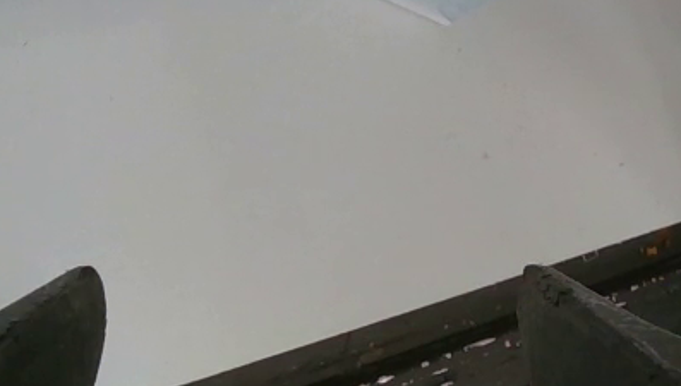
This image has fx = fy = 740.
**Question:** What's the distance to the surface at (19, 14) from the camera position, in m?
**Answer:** 0.416 metres

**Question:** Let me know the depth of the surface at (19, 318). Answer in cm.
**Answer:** 11.1 centimetres

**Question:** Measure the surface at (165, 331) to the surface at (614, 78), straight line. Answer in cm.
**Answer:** 37.9 centimetres

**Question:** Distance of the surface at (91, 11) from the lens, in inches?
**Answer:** 16.9 inches

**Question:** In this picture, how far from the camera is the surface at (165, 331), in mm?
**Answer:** 436 millimetres

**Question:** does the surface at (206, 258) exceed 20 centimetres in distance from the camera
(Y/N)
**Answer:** Y

